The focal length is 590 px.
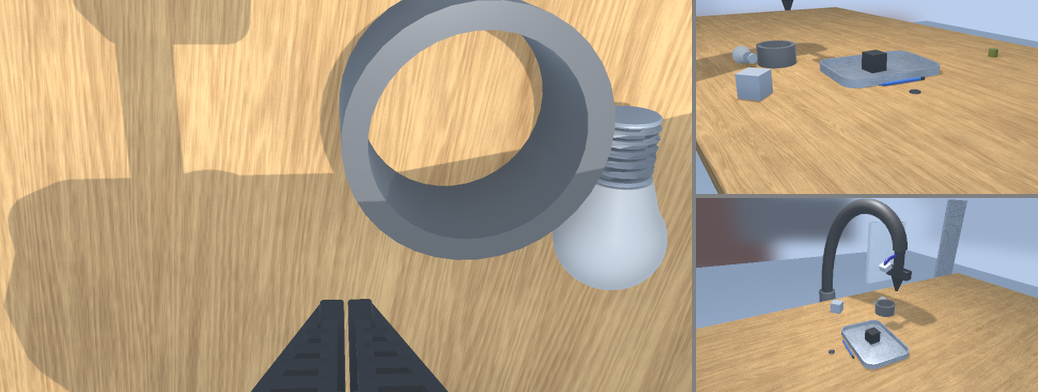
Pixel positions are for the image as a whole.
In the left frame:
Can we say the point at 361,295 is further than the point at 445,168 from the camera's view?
Yes

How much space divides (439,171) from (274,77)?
8.2cm

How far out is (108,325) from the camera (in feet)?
0.95

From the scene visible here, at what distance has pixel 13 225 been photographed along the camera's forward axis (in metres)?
0.27

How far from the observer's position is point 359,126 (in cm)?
20.0

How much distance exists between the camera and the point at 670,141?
0.844 feet

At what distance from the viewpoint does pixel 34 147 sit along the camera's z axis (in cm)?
25.1

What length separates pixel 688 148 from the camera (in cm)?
25.9

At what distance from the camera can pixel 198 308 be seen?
0.946 ft

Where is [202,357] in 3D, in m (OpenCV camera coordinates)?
(-0.073, 0.083, 0.301)

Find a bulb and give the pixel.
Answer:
(618, 211)

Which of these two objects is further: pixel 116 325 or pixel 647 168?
pixel 116 325

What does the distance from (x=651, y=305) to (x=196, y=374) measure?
23.3 cm

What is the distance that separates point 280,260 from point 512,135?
4.71 inches

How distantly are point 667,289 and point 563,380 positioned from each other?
0.07 metres

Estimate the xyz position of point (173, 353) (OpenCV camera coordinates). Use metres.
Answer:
(-0.087, 0.080, 0.300)

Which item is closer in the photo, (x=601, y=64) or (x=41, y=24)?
(x=601, y=64)

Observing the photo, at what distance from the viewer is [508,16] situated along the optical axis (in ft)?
0.61
